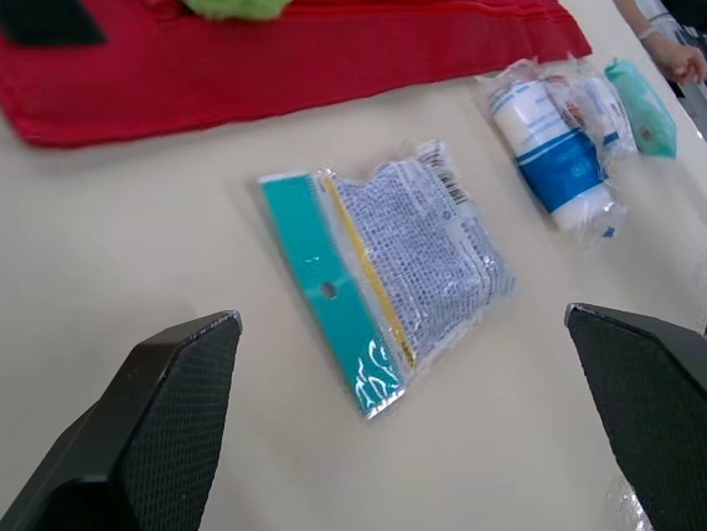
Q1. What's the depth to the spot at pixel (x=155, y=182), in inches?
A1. ~5.1 in.

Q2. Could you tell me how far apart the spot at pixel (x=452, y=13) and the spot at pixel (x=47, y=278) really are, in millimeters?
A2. ~252 mm.

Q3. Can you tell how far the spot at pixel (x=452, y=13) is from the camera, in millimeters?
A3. ~274 mm.

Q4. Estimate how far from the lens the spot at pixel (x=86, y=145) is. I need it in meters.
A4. ~0.123 m.

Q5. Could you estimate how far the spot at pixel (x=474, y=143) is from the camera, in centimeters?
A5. ~24.7 cm.

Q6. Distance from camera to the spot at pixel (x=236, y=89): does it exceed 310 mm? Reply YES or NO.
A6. NO.

